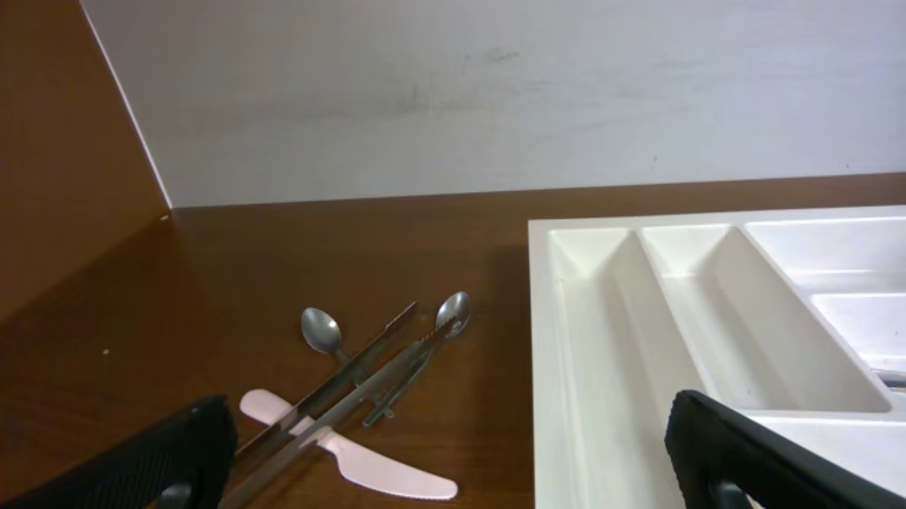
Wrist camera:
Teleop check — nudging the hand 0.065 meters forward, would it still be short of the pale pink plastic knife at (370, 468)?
Yes
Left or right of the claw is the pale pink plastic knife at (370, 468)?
Left
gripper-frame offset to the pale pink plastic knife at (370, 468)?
Left 0.051 meters, down 0.163 meters and forward 0.119 meters
